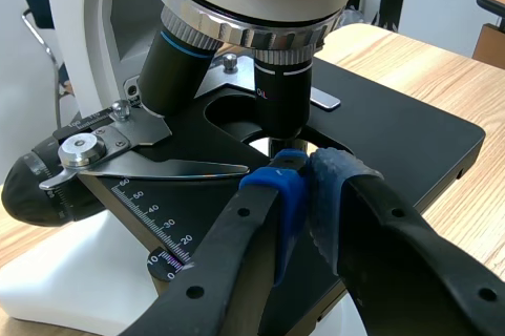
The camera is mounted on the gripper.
Is the lens near <283, 92>'s width bigger than 0.035m?

nope

I'd like the distance from the camera to the lens near <283, 92>.

0.153m

